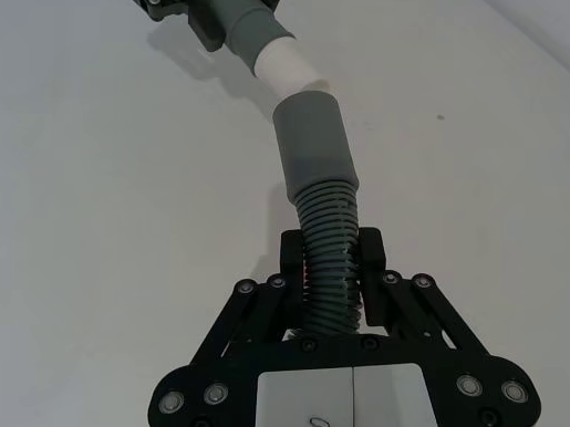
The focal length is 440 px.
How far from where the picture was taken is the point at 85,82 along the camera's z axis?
310mm

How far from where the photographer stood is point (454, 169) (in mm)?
294

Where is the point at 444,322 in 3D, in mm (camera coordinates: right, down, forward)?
(49, 34, 132)

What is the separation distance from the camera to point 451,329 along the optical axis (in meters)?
0.130

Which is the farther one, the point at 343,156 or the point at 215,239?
the point at 215,239

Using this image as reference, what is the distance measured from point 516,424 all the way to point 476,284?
173 millimetres

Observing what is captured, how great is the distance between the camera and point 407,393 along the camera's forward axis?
102mm

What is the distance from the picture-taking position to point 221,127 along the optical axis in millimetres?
299

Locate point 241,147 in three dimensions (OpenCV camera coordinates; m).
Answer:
(-0.029, -0.044, 0.292)

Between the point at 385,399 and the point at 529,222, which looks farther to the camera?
the point at 529,222

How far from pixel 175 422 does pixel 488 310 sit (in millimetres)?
208

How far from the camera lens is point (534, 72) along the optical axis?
341 millimetres

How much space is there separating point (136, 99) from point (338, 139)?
0.191 metres

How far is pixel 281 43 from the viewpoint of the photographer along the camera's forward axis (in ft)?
0.571

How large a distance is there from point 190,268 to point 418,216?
0.475ft

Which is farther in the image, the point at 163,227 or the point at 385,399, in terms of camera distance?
the point at 163,227

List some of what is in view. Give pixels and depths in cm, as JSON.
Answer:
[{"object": "cuff", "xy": [312, 147], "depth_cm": 16.6}]

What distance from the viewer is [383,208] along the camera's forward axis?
27.8cm
